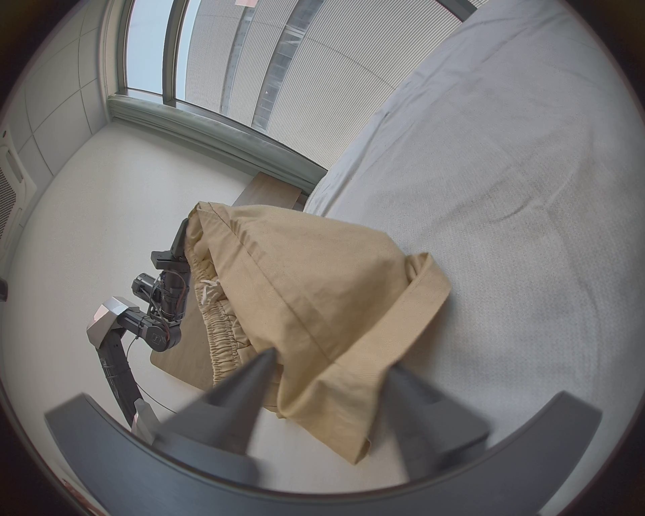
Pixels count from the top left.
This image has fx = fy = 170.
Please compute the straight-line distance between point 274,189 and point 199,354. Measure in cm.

120.2cm

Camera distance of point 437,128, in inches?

7.6in

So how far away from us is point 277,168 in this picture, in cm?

119.8cm

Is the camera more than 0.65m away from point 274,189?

Yep

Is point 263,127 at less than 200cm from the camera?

Yep

